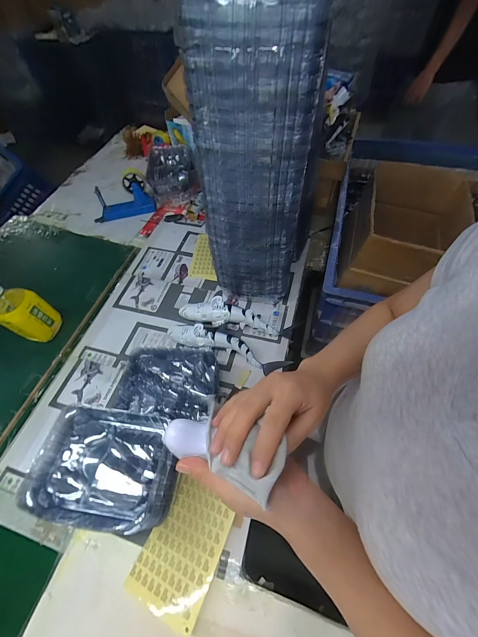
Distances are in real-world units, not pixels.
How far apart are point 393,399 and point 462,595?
117 mm

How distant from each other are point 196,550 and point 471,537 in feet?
1.594

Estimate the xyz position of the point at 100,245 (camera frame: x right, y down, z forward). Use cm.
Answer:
(-49.9, -26.2, 96.1)

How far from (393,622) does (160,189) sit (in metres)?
1.145

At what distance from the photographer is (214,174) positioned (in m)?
0.493

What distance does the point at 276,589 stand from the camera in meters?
0.473

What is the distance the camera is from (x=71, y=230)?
1.013 m

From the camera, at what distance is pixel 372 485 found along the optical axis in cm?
20.9

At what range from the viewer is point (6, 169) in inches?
52.70

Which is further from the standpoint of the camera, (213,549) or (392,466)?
(213,549)

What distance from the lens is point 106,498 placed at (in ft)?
1.343

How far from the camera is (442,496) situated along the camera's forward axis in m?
0.167

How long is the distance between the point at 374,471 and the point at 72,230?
1181 mm

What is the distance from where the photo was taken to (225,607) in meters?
0.451

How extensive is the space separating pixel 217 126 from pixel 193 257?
507 mm

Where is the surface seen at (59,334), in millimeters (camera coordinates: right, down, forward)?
(-526, 46, 779)

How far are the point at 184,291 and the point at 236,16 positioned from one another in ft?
2.037

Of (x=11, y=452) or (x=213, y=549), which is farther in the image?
(x=11, y=452)

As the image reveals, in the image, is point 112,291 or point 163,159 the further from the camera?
point 163,159

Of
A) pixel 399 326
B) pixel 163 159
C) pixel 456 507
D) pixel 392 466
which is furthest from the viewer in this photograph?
pixel 163 159

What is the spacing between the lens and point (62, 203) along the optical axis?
1.090m

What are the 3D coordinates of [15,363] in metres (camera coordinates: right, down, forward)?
(-0.610, 0.123, 0.727)

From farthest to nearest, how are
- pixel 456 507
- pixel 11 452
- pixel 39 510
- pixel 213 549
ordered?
pixel 11 452, pixel 213 549, pixel 39 510, pixel 456 507
